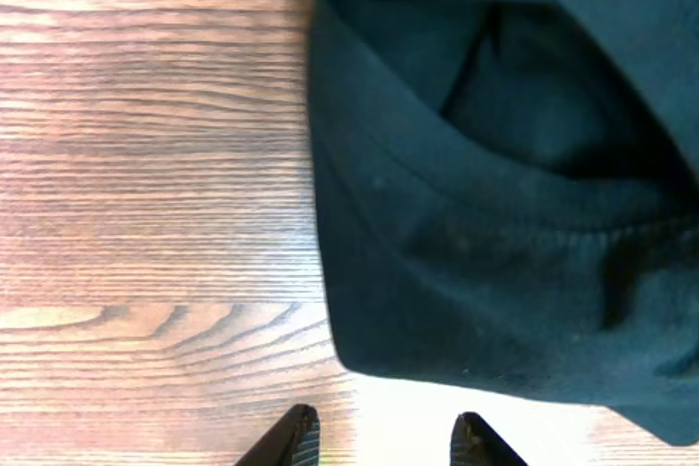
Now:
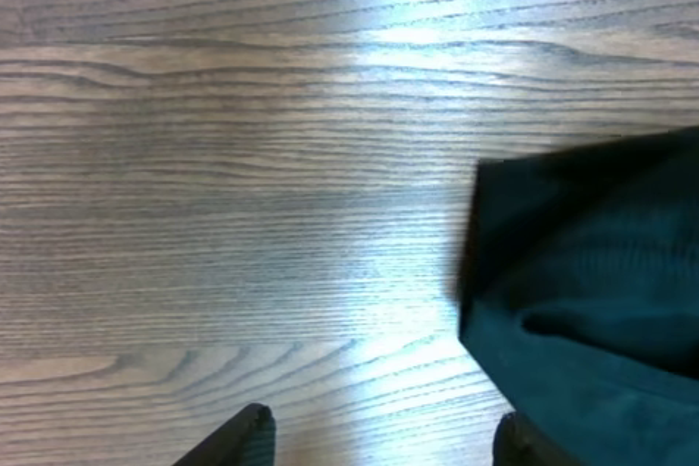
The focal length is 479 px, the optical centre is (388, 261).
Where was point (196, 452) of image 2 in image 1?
on the gripper
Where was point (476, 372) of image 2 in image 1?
hidden
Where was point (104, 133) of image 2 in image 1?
[69, 52]
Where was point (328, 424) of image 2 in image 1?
[329, 390]
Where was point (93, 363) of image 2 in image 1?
[77, 314]
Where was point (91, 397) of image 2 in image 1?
[79, 349]
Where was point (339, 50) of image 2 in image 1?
out of view
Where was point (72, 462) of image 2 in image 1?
[65, 413]
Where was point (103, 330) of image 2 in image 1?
[85, 278]
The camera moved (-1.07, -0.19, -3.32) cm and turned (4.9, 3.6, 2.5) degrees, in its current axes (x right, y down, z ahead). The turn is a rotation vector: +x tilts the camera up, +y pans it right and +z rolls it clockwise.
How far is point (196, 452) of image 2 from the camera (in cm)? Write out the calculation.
Same point in image 1: it moves with the camera, so can't triangulate
Depth ≈ 7.2 cm
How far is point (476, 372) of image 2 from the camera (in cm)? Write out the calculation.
Same point in image 1: hidden, so can't triangulate
Depth ≈ 30.2 cm
